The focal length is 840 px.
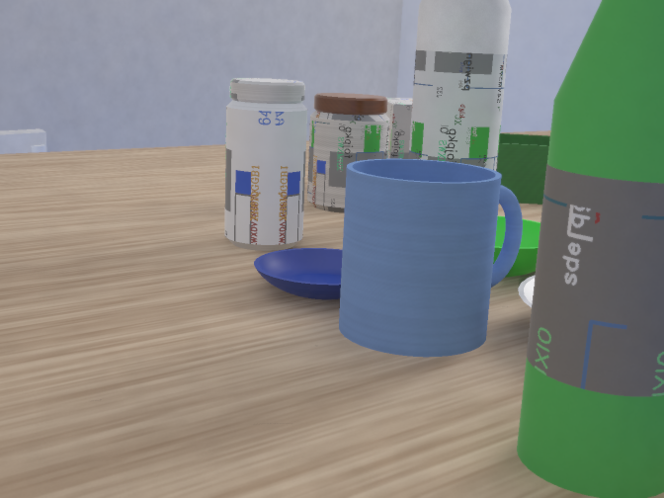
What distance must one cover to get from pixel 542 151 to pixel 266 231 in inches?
14.30

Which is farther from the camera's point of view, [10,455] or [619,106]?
[10,455]

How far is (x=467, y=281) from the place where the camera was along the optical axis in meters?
0.43

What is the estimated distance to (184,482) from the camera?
0.982 ft

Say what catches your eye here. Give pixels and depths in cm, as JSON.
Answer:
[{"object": "mug", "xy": [423, 254], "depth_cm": 41.6}, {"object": "bowl", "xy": [303, 270], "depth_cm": 55.9}, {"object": "jar", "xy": [265, 163], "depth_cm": 60.5}]

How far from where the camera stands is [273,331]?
1.498 feet

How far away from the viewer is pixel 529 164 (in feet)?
2.81

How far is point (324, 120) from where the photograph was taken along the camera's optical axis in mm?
759

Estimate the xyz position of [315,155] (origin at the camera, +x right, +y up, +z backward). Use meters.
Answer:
(-0.015, 0.086, -0.774)

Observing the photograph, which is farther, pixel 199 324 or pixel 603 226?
pixel 199 324

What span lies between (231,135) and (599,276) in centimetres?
37.7

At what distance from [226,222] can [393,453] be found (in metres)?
0.34

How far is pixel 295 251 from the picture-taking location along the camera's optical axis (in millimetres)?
566

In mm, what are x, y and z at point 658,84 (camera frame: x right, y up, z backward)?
(105, 53, -268)

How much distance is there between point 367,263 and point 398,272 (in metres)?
0.02

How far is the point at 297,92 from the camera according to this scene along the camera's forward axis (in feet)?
1.99

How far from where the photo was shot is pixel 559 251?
0.968 ft
